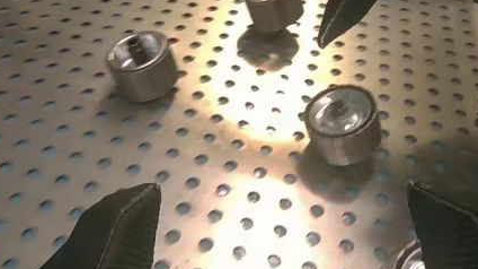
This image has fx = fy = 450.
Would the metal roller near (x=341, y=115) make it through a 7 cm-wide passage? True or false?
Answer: True.
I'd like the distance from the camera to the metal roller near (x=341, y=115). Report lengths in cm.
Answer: 21.7 cm.
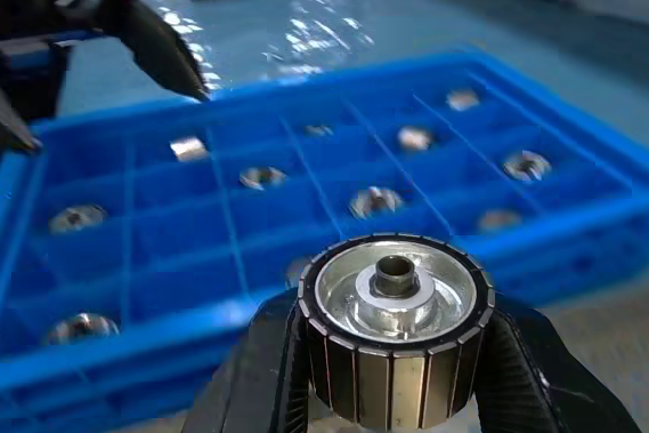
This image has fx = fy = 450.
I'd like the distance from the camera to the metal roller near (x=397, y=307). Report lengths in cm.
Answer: 7.6 cm.
